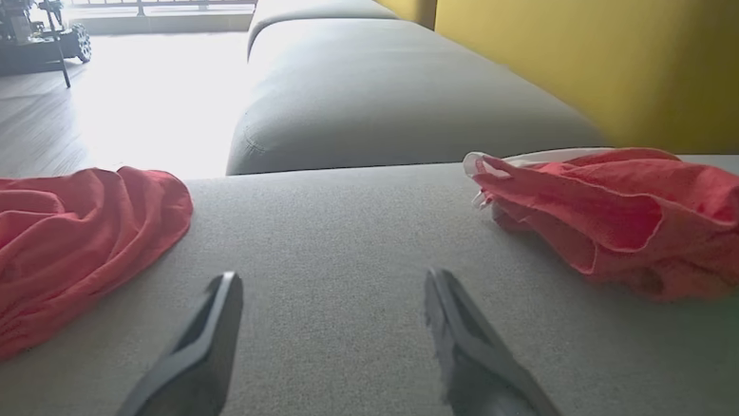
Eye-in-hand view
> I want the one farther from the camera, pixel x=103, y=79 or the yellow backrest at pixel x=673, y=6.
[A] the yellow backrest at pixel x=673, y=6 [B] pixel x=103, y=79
[B]
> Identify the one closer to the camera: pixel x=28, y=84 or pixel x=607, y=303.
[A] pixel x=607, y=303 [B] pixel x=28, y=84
[A]
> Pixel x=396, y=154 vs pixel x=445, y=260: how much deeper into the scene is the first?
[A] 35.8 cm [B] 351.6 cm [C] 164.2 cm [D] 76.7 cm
[A]
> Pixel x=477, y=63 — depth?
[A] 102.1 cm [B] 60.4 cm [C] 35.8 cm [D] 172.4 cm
[A]
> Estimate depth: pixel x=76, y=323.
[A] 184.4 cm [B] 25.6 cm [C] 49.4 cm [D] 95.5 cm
[B]
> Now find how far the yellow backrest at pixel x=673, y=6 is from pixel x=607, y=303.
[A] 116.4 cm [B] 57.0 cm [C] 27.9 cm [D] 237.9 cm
[B]
